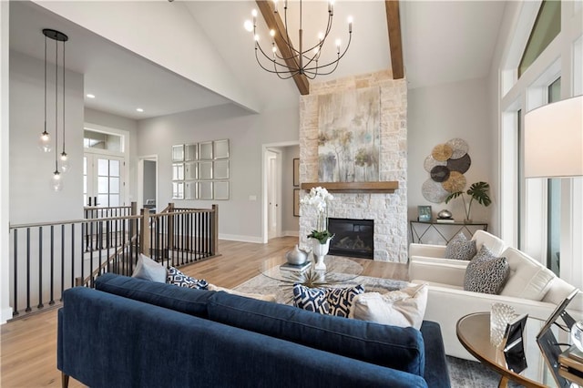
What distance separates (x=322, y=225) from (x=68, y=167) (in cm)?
430

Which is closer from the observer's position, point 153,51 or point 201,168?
point 153,51

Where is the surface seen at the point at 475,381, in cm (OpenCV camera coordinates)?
(121, 123, 185)

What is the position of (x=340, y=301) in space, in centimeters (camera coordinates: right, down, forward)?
(24, 52, 136)

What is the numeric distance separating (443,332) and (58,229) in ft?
18.2

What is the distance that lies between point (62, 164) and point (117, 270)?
1954 mm

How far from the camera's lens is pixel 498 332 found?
129 centimetres

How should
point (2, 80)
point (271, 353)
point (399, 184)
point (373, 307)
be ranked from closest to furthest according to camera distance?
1. point (271, 353)
2. point (373, 307)
3. point (2, 80)
4. point (399, 184)

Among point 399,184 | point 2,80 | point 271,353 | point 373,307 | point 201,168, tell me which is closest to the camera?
point 271,353

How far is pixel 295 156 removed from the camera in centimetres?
782

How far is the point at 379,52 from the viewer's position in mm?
4754

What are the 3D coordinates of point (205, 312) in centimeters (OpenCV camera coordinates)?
(-41, 56, 132)

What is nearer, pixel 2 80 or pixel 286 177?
pixel 2 80

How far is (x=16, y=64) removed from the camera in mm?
4266

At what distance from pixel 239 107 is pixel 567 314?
6653 millimetres

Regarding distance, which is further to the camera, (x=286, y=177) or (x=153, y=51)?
(x=286, y=177)

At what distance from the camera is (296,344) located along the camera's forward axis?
1.03 meters

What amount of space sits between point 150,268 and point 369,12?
4.62m

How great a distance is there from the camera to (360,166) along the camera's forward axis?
203 inches

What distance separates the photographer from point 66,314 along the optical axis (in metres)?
1.62

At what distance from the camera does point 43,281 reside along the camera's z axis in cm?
451

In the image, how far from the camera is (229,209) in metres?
7.08

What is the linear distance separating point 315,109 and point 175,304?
4.90 m
